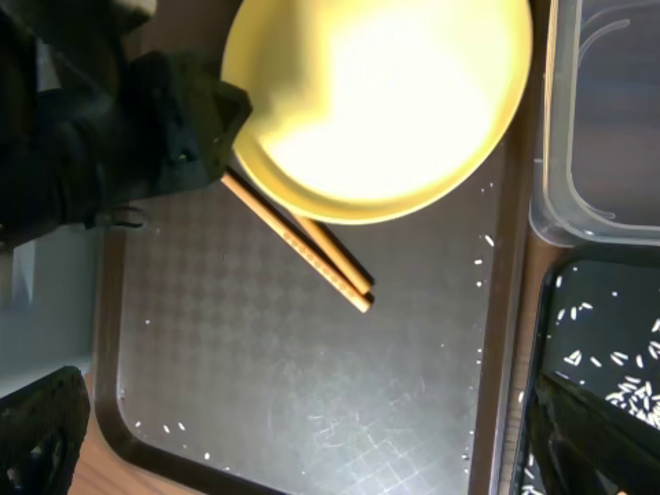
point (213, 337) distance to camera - 0.322 metres
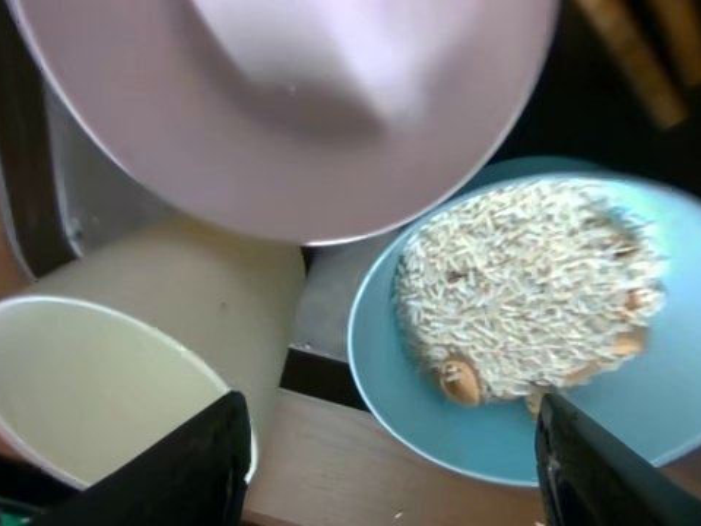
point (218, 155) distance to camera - 0.146 metres
